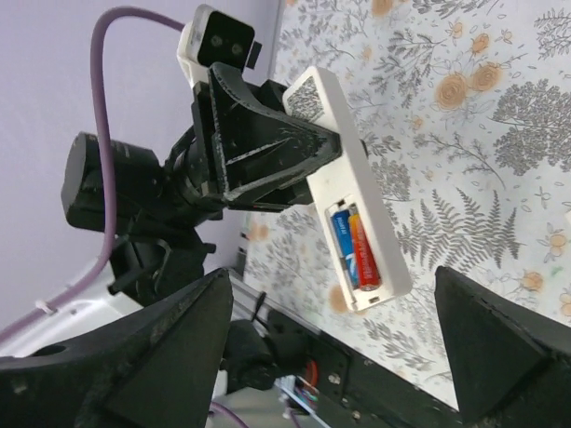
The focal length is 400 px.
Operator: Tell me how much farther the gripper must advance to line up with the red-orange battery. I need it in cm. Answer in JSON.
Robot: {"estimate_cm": 4.3}
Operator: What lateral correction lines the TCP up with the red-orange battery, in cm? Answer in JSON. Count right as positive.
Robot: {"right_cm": 1.7}
